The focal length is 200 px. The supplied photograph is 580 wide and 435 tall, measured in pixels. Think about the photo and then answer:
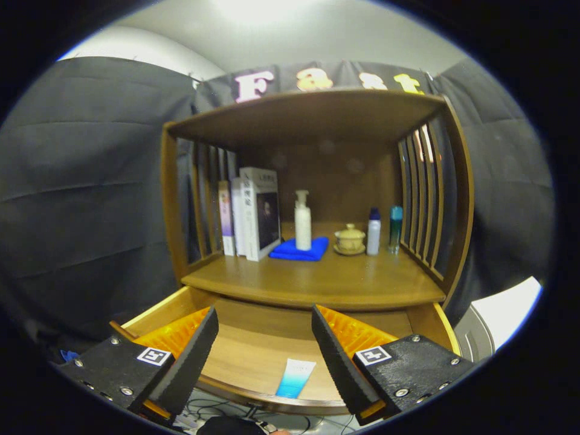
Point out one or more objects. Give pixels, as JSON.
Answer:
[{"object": "tube", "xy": [295, 377]}]

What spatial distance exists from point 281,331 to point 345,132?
552mm

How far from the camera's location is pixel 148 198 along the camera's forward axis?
2.660 feet

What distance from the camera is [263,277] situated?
0.391 m

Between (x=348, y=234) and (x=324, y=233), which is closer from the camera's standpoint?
(x=348, y=234)

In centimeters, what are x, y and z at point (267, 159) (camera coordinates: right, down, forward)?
(-7.2, -22.3, 63.8)

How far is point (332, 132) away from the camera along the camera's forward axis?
0.461 metres

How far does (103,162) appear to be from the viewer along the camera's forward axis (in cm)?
56.0

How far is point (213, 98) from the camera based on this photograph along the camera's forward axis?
1.024 meters

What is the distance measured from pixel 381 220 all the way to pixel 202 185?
536 millimetres

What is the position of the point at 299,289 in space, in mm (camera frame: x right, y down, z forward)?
(21, 147, 336)

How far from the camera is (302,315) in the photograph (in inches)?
15.70

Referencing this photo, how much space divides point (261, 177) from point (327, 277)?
1.077ft

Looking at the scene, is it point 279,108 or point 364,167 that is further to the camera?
point 364,167

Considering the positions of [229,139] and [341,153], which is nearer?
[229,139]

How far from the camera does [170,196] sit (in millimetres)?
341

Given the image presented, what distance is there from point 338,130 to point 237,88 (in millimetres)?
990

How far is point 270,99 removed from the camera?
26.6 centimetres
